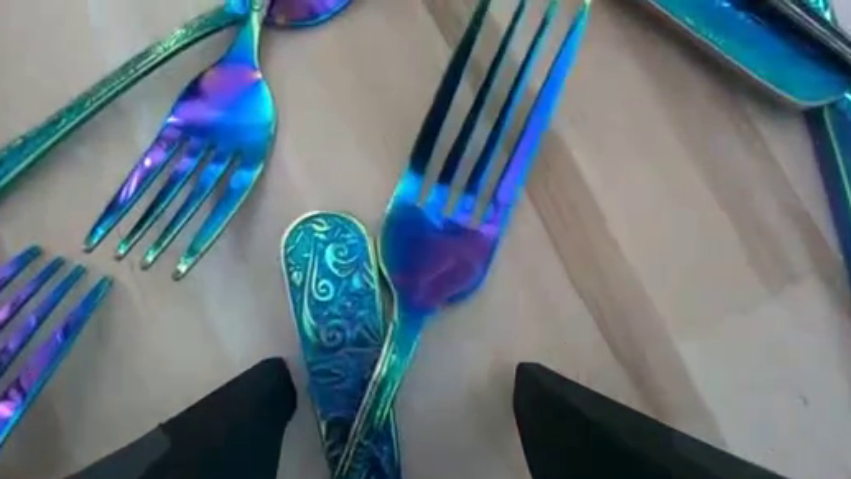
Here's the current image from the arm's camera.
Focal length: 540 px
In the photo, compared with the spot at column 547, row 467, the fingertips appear higher.
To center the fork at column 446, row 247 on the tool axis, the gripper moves 0.01 metres to the right and 0.03 metres up.
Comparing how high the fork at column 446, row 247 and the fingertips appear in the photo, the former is higher.
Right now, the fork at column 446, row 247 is 0.03 metres from the gripper tips.
